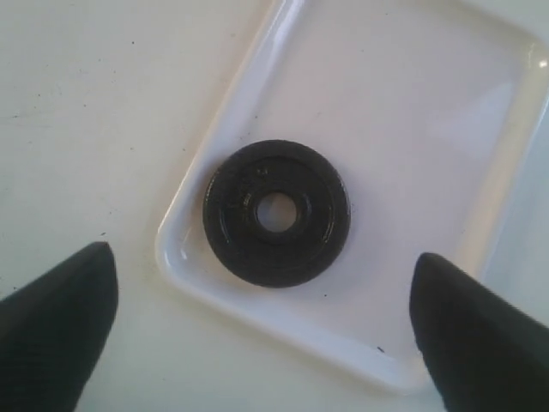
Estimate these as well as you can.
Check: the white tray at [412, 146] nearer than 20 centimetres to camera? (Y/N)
N.
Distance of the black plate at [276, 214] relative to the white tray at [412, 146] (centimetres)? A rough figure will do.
Around 10 centimetres, point to point.
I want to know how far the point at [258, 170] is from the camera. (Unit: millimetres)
Approximately 264 millimetres.
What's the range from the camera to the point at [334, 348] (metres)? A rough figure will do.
Approximately 0.26 metres.
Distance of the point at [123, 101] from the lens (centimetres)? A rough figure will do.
The point at [123, 101] sits about 28 centimetres away.
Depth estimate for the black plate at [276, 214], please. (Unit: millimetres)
About 270 millimetres.
